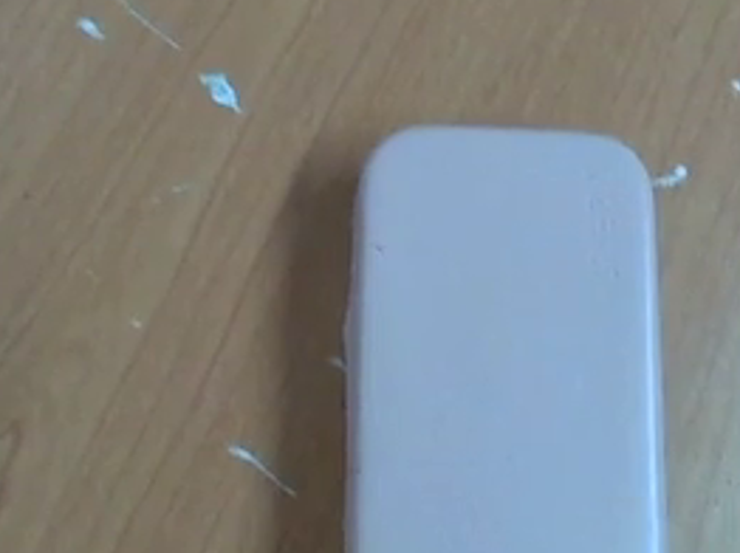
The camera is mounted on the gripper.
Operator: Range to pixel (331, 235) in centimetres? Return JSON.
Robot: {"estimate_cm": 28.0}
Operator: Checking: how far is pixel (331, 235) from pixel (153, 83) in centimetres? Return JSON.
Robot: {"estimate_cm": 6.1}
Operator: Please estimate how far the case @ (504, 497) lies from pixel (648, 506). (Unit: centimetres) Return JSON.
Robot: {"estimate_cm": 3.1}
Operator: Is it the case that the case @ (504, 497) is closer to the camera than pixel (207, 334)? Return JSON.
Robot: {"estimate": true}
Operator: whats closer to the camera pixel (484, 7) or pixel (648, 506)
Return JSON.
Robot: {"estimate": "pixel (648, 506)"}
